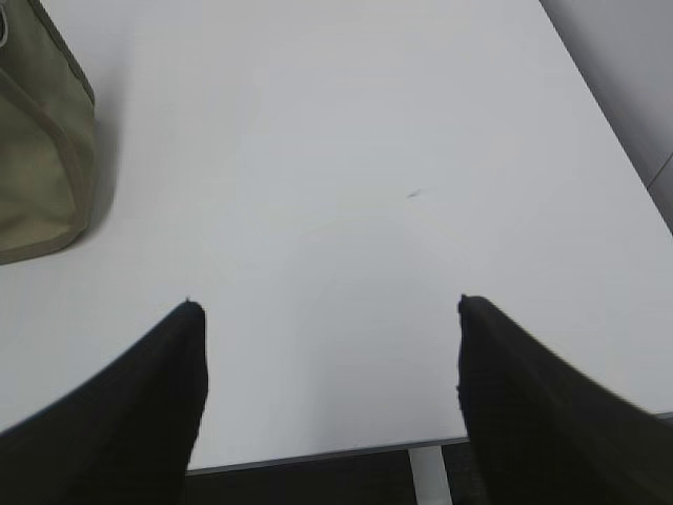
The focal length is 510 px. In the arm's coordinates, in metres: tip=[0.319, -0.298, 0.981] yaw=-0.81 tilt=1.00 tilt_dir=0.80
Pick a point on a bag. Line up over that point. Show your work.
Bag: pixel (42, 147)
Going straight down, the gripper lands at: (350, 474)
Gap right in the picture ≈ -0.201 m
Gap up in the picture ≈ 0.199 m
Picture right, in the arm's axes = (cos(yaw), sin(yaw)) = (cos(-0.81), sin(-0.81)) = (0.689, -0.724)
Picture up, in the arm's axes = (-sin(yaw), cos(yaw)) = (0.724, 0.689)
Move = gap right × picture right + gap up × picture up = -0.201 × (0.689, -0.724) + 0.199 × (0.724, 0.689) = (0.006, 0.283) m
Target = tip + move = (0.319, -0.298) + (0.006, 0.283) = (0.325, -0.015) m
Distance to move = √(0.006² + 0.283²) = 0.283 m
Already lined up (within 0.02 m)? 0.283 ≥ 0.02, so no
